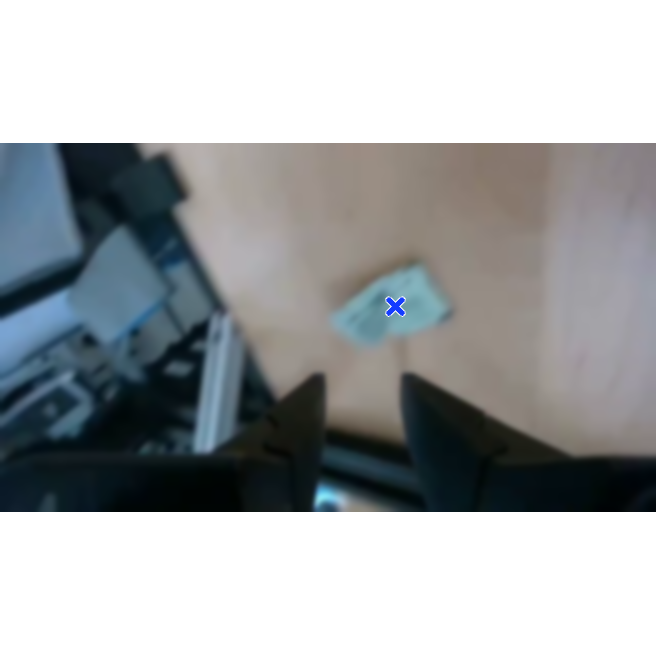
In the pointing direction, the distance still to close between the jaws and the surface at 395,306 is 7 cm.
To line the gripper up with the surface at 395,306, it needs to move 2 cm right.
